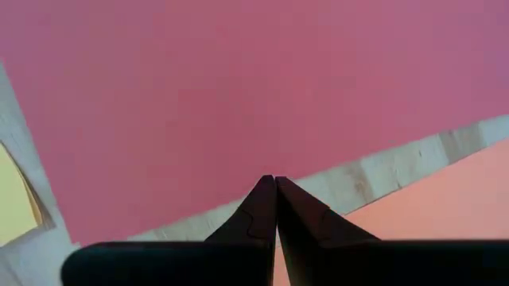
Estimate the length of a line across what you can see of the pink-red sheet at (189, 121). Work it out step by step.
Actual span ≈ 26.4 cm
Opposite edges: (27, 121), (471, 121)
Span in pixels = 471 - 27 = 444 px
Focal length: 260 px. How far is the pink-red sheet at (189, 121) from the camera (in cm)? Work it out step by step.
Depth = focal length · actual span / span in pixels = 260 · 26.4 / 444 = 15.5 cm
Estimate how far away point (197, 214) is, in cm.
14.8
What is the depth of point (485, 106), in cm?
17.1
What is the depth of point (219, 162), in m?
0.148
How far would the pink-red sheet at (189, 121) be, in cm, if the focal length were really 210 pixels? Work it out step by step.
Depth = focal length · actual span / span in pixels = 210 · 26.4 / 444 = 12.5 cm
